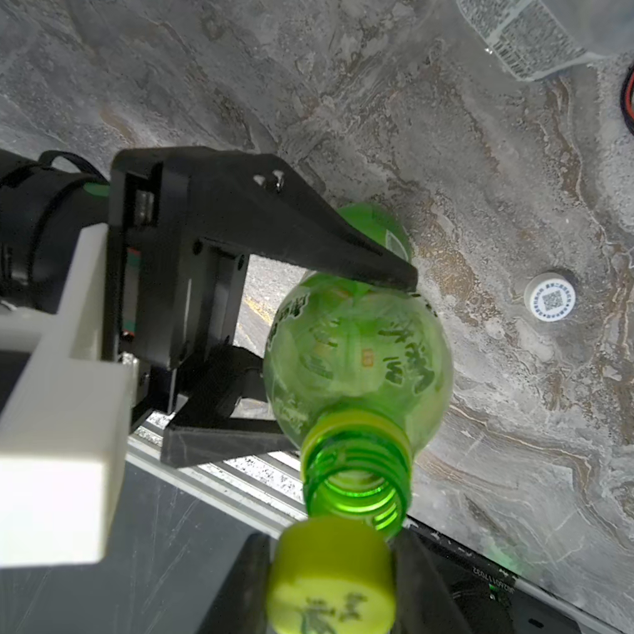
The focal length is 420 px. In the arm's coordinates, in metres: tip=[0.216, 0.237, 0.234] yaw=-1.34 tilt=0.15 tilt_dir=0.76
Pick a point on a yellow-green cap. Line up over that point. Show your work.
Yellow-green cap: at (324, 613)
Where the gripper would land: (337, 558)
Error right in the image ~ -0.001 m
Error up in the image ~ 0.002 m
Image right, in the arm's axes = (cos(yaw), sin(yaw)) = (cos(-1.34), sin(-1.34)) = (0.229, -0.973)
Image up, in the arm's axes = (-sin(yaw), cos(yaw)) = (0.973, 0.229)
Move = error right * image right + error up * image up = -0.001 * (0.229, -0.973) + 0.002 * (0.973, 0.229) = (0.002, 0.001) m
Target = tip + move = (0.216, 0.237) + (0.002, 0.001) = (0.218, 0.238) m
Length of the move = sqrt(0.002**2 + 0.001**2) = 0.002 m
Lined up before moving (within 0.02 m)? 0.002 < 0.02, so yes
